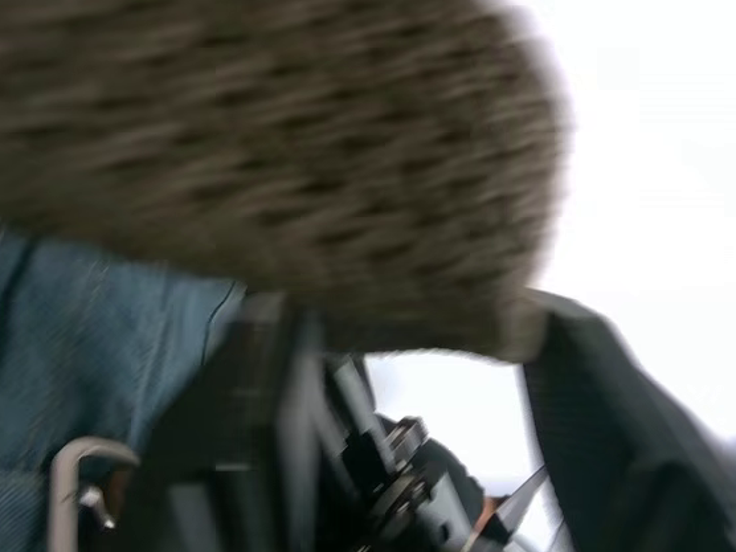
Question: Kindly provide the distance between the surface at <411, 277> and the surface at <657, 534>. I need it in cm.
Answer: 4.3cm

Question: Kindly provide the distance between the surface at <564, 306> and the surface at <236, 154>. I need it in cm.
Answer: 5.2cm

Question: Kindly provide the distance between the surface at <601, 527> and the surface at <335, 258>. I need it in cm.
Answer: 5.0cm

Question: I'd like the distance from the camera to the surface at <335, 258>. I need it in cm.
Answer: 7.0cm

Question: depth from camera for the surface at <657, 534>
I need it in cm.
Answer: 6.1cm

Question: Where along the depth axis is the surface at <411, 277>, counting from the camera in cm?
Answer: 7.1cm

